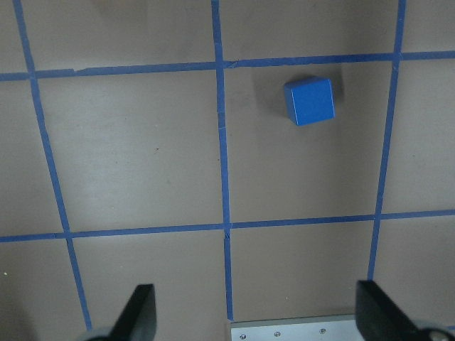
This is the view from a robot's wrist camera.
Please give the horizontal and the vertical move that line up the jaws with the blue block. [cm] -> right by 8.5; up by 12.1
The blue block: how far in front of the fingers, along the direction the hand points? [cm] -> 25.9
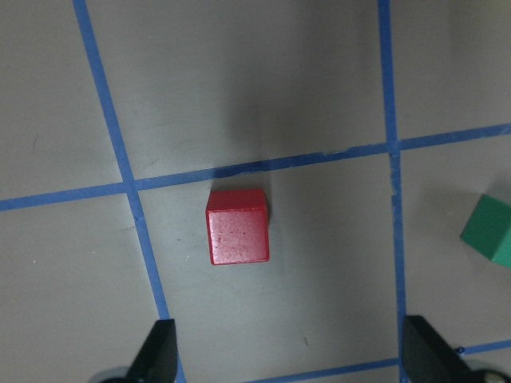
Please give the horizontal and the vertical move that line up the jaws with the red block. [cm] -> left by 3.0; up by 2.7
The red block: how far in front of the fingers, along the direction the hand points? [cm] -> 13.1
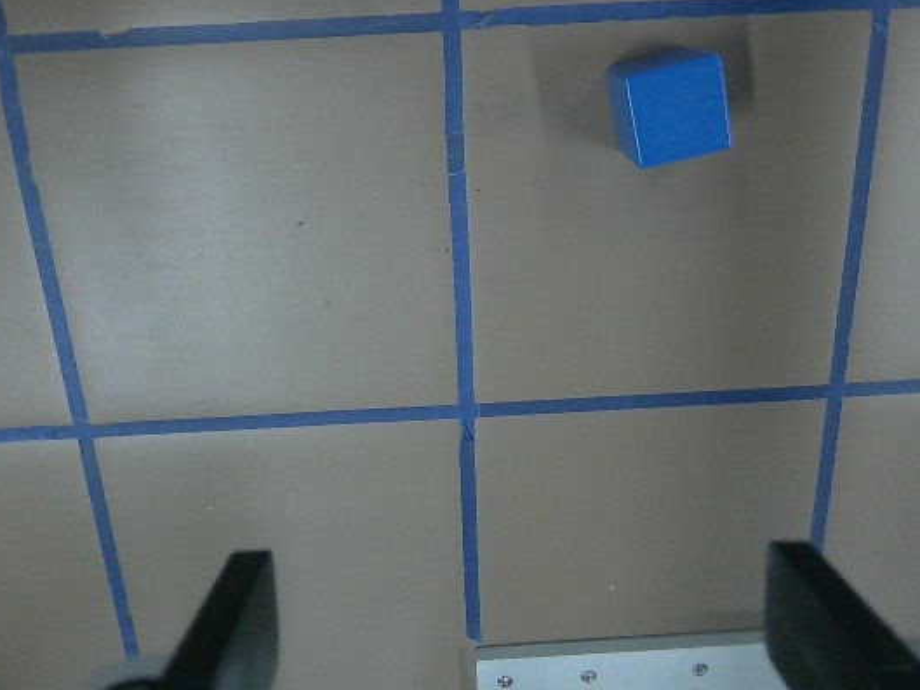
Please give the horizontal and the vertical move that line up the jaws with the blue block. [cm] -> right by 9.5; up by 11.9
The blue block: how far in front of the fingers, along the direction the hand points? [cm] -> 26.2
